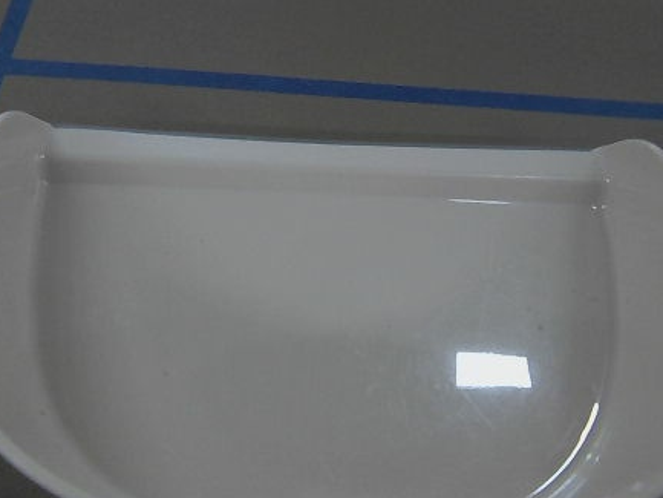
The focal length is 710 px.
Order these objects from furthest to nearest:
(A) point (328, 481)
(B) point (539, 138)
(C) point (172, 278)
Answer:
(B) point (539, 138) > (C) point (172, 278) > (A) point (328, 481)

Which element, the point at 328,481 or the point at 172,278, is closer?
the point at 328,481

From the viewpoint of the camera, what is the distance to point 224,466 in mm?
226

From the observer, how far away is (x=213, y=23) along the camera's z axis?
344 millimetres

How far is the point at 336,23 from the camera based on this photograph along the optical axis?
349 mm

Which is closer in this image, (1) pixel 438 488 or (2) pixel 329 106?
(1) pixel 438 488

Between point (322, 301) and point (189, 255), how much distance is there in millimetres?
51

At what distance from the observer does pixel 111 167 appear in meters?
0.268

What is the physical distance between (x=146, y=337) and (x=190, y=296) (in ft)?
0.069

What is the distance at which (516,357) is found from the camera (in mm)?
250

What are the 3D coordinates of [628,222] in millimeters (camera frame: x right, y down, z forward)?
(112, -10, 273)

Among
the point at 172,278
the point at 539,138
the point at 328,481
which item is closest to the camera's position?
the point at 328,481

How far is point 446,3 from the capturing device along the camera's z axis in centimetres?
36.2

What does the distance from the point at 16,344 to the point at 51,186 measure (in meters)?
0.070

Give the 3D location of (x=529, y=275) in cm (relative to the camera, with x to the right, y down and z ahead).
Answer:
(7.3, 1.0, 26.5)

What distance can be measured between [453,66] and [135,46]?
0.495 feet

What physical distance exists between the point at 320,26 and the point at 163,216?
5.50 inches

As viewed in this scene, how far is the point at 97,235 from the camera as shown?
26.0cm

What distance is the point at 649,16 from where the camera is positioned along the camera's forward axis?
0.368m

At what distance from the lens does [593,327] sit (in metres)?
0.256

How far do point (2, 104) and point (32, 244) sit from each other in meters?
0.095

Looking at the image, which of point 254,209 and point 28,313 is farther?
point 254,209

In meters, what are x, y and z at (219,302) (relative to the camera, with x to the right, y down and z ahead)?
(-0.040, 0.019, 0.251)
